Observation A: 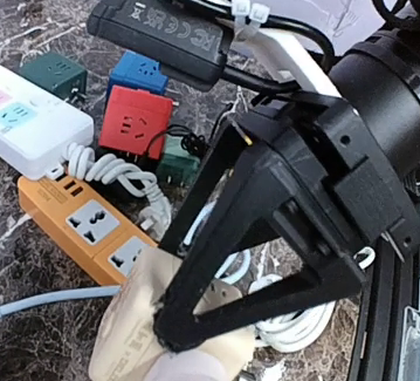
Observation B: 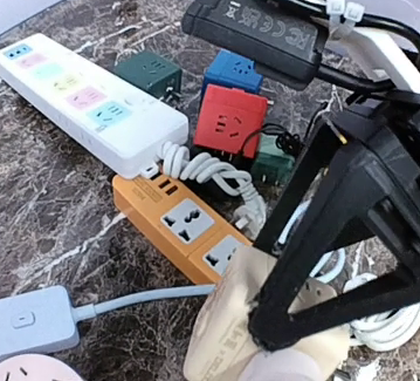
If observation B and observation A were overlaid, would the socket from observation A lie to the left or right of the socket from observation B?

left

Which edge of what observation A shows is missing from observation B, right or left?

right

